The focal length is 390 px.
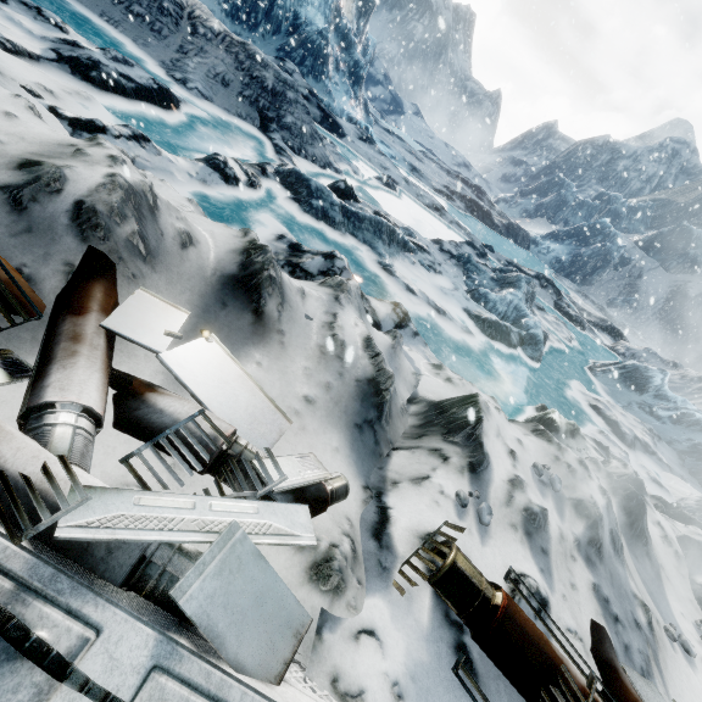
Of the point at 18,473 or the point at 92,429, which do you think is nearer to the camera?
the point at 18,473

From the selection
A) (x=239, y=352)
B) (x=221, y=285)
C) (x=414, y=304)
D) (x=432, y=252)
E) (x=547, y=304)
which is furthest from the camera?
(x=547, y=304)

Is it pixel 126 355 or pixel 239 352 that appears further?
pixel 239 352

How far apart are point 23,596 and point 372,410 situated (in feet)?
8.31

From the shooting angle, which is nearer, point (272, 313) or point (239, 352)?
point (239, 352)

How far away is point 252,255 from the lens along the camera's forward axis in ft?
11.8

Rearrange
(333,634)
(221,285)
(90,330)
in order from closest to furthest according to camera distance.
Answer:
(333,634)
(90,330)
(221,285)

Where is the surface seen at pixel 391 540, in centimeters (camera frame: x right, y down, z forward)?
(26, 119, 242)

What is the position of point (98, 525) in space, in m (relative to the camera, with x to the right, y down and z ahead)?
(-0.85, 0.59, 1.31)

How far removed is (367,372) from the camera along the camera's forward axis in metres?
3.64

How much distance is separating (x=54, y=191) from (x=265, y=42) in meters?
25.3

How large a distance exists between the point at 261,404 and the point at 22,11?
965 centimetres

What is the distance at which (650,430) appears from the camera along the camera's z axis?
11333 millimetres

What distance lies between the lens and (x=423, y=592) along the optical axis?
2.19 metres

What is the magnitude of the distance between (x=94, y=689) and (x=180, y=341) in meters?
1.99

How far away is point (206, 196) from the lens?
6.72m

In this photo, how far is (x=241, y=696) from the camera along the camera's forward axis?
4.06 ft

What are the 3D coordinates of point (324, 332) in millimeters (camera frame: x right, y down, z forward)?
(-252, -179, 3782)

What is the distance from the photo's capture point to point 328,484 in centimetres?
218

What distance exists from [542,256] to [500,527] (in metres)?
39.2

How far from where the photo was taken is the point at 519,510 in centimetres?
301

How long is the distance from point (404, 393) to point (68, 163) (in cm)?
351

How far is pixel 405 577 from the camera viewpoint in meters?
2.14
